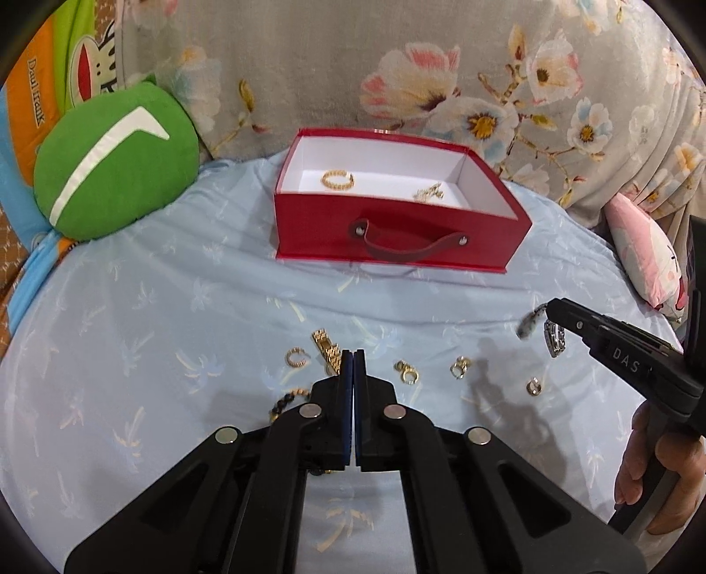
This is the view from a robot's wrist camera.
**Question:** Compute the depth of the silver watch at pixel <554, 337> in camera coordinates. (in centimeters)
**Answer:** 16.6

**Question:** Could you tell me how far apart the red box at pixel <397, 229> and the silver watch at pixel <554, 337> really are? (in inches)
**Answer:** 7.9

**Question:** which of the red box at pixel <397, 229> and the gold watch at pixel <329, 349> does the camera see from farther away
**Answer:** red box

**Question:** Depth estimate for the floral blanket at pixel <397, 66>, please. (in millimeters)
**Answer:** 362

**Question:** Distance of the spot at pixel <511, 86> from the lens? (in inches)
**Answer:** 14.2

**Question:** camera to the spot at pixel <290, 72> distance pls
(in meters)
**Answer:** 0.366

